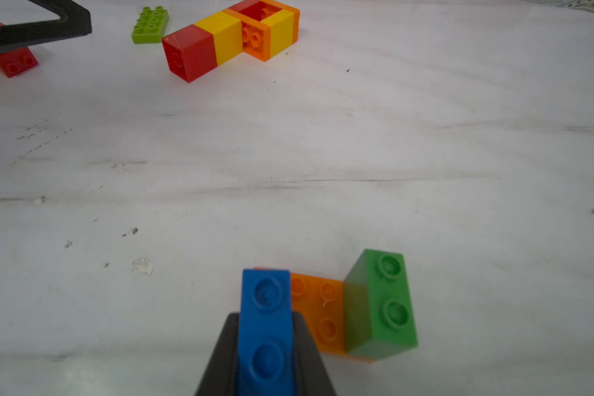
In this photo, the way the small green brick @ column 149, row 29 must go, left or right, to reach the blue brick @ column 265, row 330 is right.
Pushing the small green brick @ column 149, row 29 to the blue brick @ column 265, row 330 moves it, in depth from the camera, closer
In this shot, the vertical image direction of the small green brick @ column 149, row 29 with respect to the blue brick @ column 265, row 330 is up.
